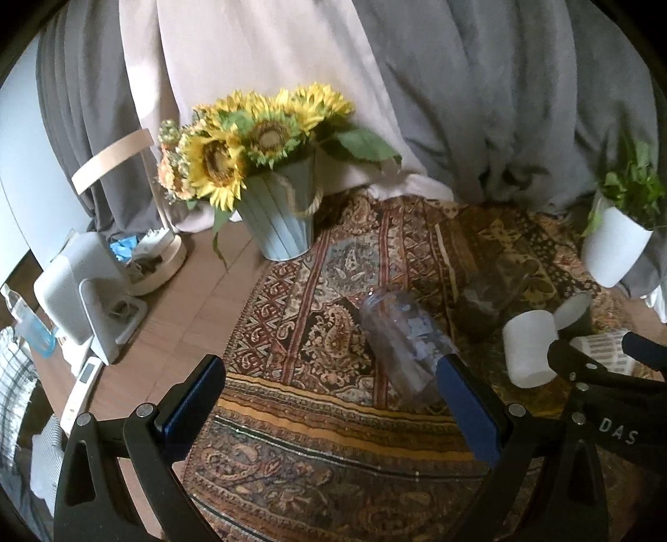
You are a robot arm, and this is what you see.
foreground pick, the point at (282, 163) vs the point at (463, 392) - The point at (463, 392)
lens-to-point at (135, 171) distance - 50.6 cm
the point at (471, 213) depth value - 42.0 cm
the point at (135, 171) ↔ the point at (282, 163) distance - 54.4 cm
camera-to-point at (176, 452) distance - 5.9 cm
